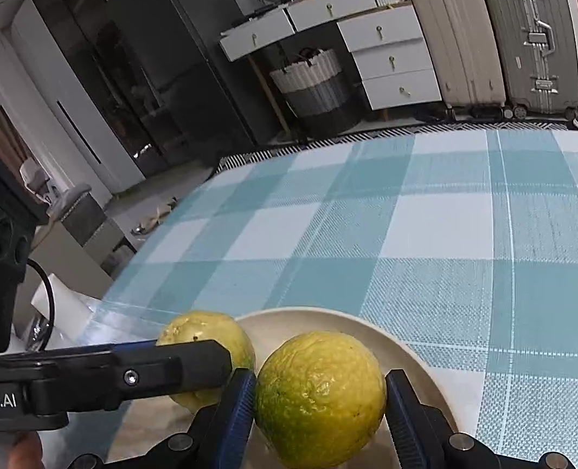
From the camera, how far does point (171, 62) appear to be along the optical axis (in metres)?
1.771

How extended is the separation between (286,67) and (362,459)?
1.809m

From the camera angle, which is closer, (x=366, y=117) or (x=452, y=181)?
(x=452, y=181)

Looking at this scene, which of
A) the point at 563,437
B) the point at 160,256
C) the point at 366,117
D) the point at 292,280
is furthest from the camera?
the point at 366,117

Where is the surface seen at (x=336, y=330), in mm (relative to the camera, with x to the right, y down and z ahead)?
(24, 49, 164)

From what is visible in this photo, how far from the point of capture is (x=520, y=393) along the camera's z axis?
114mm

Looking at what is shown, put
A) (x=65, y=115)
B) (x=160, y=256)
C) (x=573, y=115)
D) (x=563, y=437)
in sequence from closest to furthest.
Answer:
(x=563, y=437)
(x=160, y=256)
(x=573, y=115)
(x=65, y=115)

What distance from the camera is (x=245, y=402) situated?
0.317 ft

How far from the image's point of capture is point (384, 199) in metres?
0.278

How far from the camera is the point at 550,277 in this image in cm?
15.1

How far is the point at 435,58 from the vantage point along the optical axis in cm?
140.0

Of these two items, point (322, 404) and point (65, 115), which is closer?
point (322, 404)

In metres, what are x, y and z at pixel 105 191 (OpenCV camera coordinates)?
(-1.909, -0.527, 3.098)

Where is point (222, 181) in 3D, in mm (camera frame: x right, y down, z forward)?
(-101, -83, 498)

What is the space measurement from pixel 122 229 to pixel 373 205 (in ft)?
7.728

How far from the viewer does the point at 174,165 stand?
258.0cm

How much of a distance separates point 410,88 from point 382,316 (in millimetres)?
1717

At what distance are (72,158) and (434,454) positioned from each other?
3.652 metres

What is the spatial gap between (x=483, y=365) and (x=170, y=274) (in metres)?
0.315

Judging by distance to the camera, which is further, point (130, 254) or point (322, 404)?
point (130, 254)

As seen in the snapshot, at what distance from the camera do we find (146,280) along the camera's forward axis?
1.216ft

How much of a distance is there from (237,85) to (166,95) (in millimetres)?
506

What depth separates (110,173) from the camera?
2.912m
